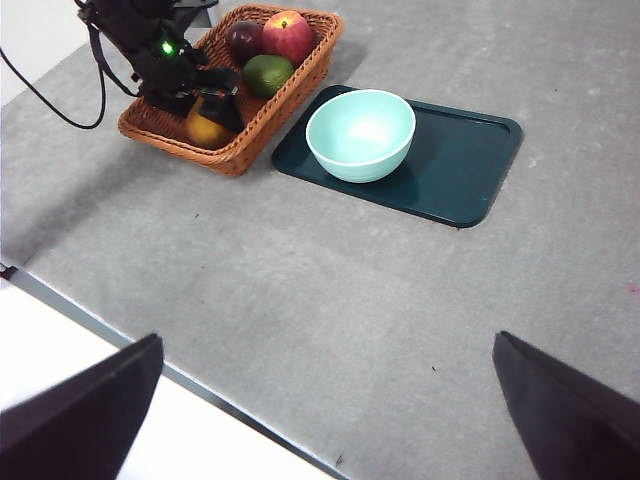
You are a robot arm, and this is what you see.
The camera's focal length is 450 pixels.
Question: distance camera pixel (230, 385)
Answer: about 0.41 m

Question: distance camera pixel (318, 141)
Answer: about 0.51 m

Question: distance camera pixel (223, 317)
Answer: about 0.45 m

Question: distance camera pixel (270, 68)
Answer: about 0.58 m

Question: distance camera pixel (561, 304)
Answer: about 0.40 m

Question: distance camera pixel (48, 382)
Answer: about 0.44 m

